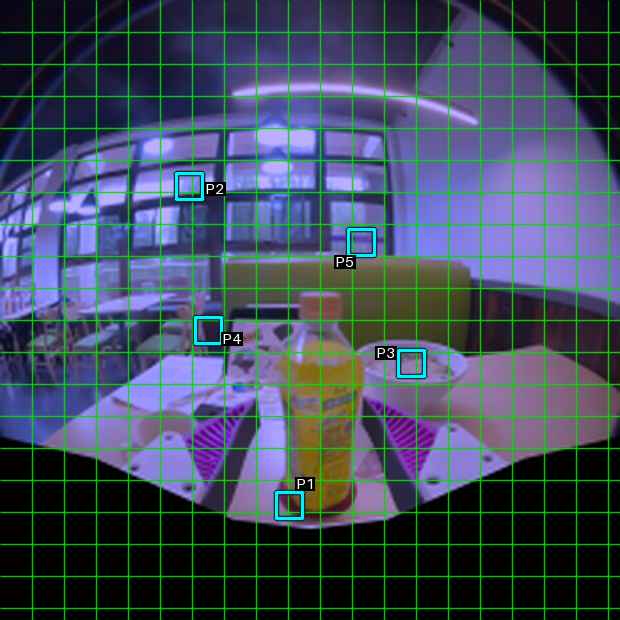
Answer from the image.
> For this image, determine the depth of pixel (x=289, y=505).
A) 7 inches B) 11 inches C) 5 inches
A) 7 inches
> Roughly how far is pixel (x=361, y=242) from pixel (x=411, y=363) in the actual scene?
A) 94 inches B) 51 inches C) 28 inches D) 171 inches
A) 94 inches
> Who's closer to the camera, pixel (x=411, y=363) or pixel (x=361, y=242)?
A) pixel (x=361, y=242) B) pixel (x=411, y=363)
B) pixel (x=411, y=363)
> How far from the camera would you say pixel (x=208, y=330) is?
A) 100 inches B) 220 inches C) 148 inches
A) 100 inches
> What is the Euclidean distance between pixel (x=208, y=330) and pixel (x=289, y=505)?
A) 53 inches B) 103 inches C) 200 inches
B) 103 inches
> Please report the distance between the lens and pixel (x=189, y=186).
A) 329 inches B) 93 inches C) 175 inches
B) 93 inches
